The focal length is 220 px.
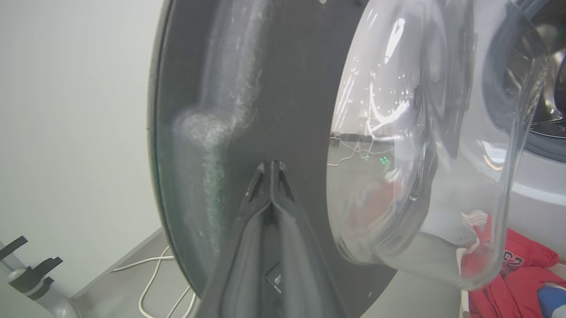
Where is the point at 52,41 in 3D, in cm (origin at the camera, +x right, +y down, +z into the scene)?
(-55.3, -27.3, 48.9)

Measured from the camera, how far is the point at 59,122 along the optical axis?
1.781 feet

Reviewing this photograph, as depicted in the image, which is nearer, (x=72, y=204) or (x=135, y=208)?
(x=72, y=204)

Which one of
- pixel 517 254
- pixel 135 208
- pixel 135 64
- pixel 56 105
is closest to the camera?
pixel 517 254

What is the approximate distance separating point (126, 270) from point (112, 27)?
85.4 centimetres

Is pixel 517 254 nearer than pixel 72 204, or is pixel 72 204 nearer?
pixel 517 254

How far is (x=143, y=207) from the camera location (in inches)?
31.00

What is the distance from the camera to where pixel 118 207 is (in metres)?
0.72

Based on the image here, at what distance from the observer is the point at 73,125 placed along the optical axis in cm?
56.8

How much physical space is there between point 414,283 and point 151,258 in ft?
2.98

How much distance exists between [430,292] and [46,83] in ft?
3.53

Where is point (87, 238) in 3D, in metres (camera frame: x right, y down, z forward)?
(-0.611, 0.266, 0.661)

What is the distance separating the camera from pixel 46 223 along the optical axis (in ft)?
1.86

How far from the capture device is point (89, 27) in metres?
0.54

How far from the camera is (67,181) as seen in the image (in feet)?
1.93

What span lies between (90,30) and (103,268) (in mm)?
754

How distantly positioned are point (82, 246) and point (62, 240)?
0.06m

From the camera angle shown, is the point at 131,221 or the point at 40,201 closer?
the point at 40,201

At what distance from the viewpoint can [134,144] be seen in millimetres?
704

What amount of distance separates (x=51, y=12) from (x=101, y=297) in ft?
2.92

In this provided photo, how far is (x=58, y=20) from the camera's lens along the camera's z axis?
19.14 inches

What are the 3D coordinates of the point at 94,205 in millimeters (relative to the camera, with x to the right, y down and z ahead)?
(-581, 161, 657)

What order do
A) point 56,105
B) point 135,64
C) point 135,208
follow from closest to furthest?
1. point 56,105
2. point 135,64
3. point 135,208
